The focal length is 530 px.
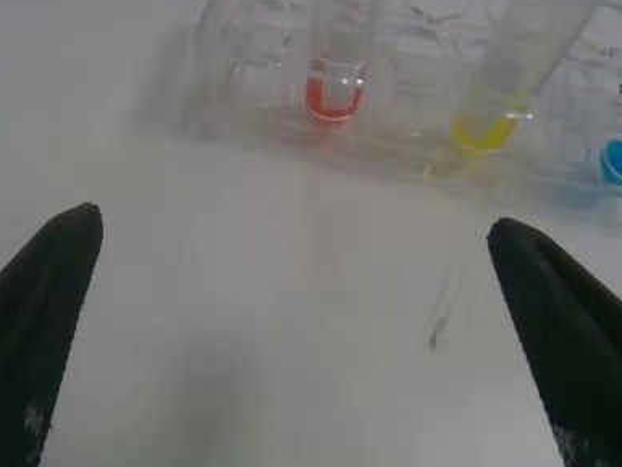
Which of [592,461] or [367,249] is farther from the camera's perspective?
[367,249]

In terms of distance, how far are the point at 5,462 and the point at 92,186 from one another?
22.9 centimetres

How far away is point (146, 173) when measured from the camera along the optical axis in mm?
282

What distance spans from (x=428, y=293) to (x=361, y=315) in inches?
1.41

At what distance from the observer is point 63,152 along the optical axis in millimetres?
285

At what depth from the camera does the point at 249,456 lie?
0.228 meters

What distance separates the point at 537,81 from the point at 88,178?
0.223 meters

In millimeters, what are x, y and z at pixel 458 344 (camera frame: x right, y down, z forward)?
(69, 53, 255)

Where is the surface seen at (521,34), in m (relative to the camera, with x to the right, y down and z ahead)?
(0.079, -0.075, 0.211)

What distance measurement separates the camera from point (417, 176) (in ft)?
0.951

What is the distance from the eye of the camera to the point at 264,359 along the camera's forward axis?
24.5 cm

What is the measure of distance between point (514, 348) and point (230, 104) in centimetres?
19.7

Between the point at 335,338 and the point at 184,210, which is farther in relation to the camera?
the point at 184,210

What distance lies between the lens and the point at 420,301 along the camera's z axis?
263mm

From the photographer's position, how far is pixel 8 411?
0.070m

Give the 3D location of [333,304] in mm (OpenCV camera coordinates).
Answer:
(10, 35, 259)

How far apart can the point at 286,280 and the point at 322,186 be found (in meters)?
0.056

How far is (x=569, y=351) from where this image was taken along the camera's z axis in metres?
0.093

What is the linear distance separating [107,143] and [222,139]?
0.066 metres

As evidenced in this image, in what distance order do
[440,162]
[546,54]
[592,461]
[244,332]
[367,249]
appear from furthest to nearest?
1. [440,162]
2. [367,249]
3. [244,332]
4. [546,54]
5. [592,461]

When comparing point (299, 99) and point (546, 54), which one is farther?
point (299, 99)

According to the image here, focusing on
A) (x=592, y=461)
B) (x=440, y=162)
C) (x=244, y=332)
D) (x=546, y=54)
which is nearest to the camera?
(x=592, y=461)

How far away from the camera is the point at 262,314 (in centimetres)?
25.4
